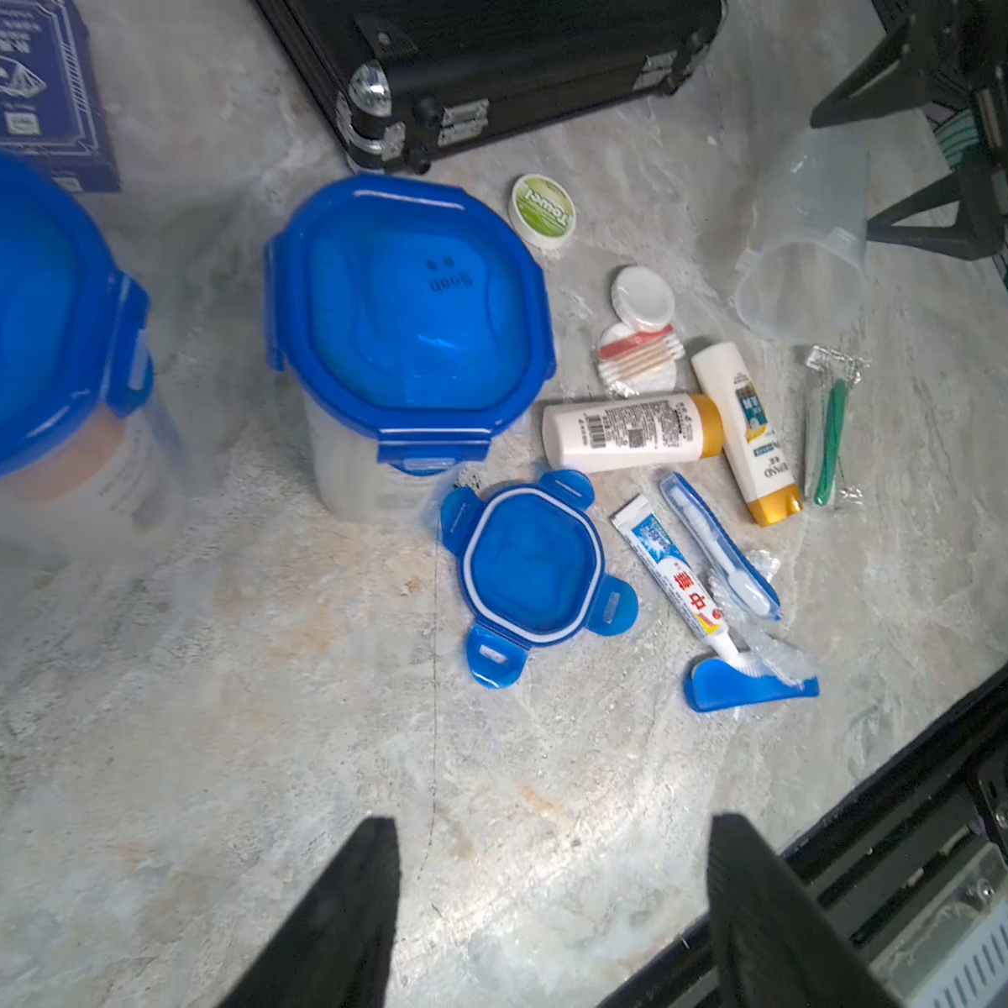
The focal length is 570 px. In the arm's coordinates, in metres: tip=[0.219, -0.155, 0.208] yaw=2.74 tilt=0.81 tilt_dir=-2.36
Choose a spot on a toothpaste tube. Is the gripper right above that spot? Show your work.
Toothpaste tube: at (637, 522)
Going straight down, the gripper lands at: (400, 735)
Error right in the image ~ 0.136 m
Error up in the image ~ 0.112 m
Image right, in the arm's axes = (cos(yaw), sin(yaw)) = (cos(2.74), sin(2.74)) = (-0.920, 0.391)
Image up, in the arm's axes = (-sin(yaw), cos(yaw)) = (-0.391, -0.920)
Move = error right * image right + error up * image up = 0.136 * (-0.920, 0.391) + 0.112 * (-0.391, -0.920) = (-0.169, -0.050) m
Target = tip + move = (0.219, -0.155) + (-0.169, -0.050) = (0.050, -0.205) m
Length of the move = sqrt((-0.169)**2 + (-0.050)**2) = 0.176 m
Lined up (within 0.02 m)? 0.176 >= 0.02, so no
